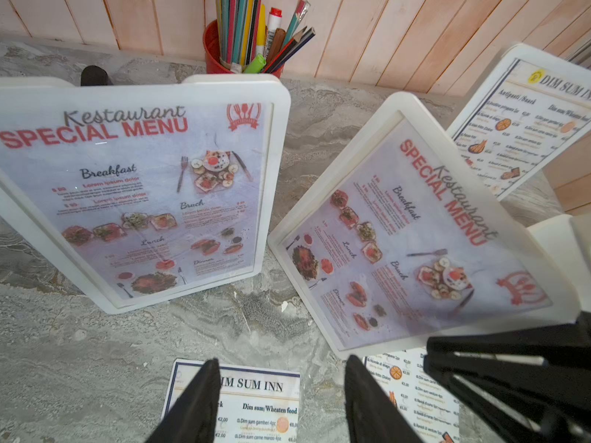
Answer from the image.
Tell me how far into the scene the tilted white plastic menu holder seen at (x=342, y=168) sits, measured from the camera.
approx. 20 centimetres
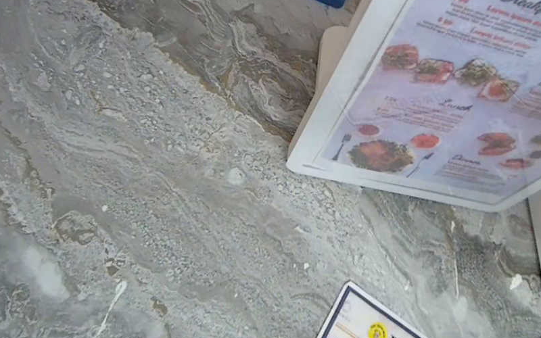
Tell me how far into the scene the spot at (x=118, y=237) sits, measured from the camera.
approx. 29 centimetres
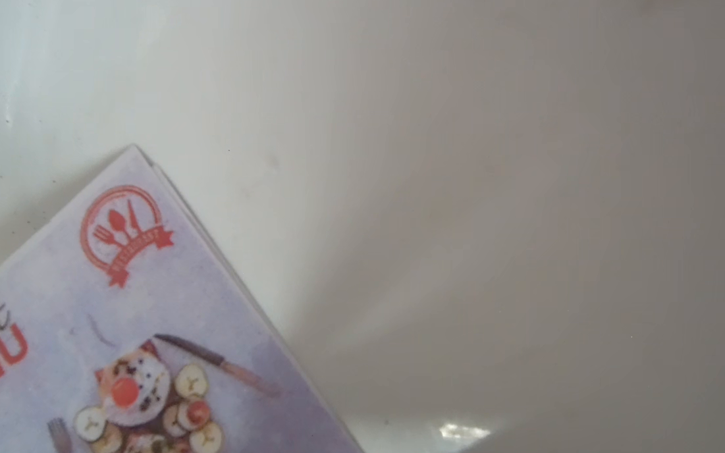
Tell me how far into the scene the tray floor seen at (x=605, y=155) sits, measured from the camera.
approx. 6 centimetres
